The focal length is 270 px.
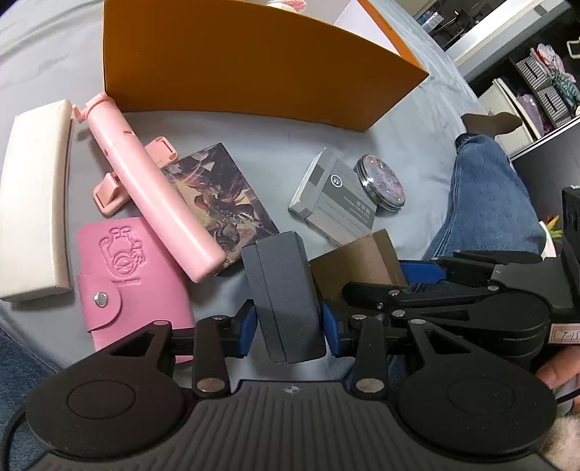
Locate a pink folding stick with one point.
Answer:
(152, 188)

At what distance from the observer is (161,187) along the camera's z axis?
0.16 meters

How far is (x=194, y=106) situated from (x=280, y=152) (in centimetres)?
9.4

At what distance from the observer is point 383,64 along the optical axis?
0.20 metres

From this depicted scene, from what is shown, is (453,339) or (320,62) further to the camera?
(320,62)

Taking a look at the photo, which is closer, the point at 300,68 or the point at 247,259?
the point at 247,259

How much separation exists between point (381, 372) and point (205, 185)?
0.17 metres

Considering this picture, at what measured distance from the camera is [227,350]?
0.313 ft

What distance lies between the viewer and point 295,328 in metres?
0.14

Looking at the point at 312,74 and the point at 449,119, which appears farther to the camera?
the point at 449,119

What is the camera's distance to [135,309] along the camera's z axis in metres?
0.15

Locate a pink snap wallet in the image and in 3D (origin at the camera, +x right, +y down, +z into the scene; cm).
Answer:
(134,275), at (-10.4, 2.2, 15.8)

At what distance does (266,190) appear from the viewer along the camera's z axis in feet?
0.77

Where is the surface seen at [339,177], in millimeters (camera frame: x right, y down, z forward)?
(48, -65, 263)

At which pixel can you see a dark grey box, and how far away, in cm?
(284, 294), 14.1 cm

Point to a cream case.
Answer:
(34, 203)

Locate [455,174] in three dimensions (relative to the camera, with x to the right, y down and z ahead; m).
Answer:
(0.287, -0.120, 0.400)

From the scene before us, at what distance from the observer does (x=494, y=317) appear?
0.10 meters

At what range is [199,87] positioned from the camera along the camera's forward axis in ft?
0.64

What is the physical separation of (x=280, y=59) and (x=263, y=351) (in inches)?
9.20

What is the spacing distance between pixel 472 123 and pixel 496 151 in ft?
0.74
